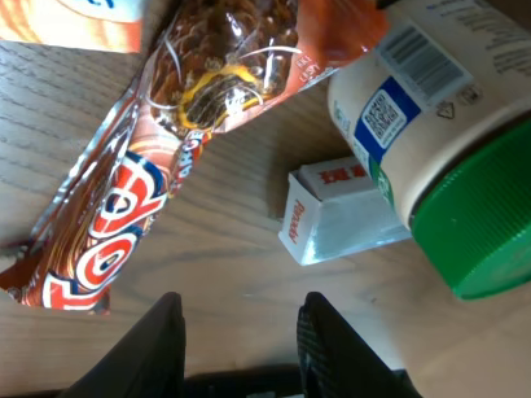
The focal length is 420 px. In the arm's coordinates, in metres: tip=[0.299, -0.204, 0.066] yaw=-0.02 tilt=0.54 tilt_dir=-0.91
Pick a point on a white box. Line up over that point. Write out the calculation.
White box: at (341, 222)
Spot straight below the gripper: (178, 162)
Error right in the picture ≈ 0.071 m
Error up in the picture ≈ -0.073 m
Picture right, in the arm's axes = (cos(yaw), sin(yaw)) = (cos(-0.02), sin(-0.02)) = (1.000, -0.020)
Picture up, in the arm's axes = (-sin(yaw), cos(yaw)) = (0.020, 1.000)
Move = error right * picture right + error up * picture up = 0.071 * (1.000, -0.020) + (-0.073) * (0.020, 1.000) = (0.070, -0.074) m
New position = tip + move = (0.299, -0.204) + (0.070, -0.074) = (0.369, -0.278) m
Distance to move = sqrt(0.070^2 + (-0.074)^2) = 0.102 m
Lined up to begin with (within 0.02 m)? 0.102 >= 0.02, so no
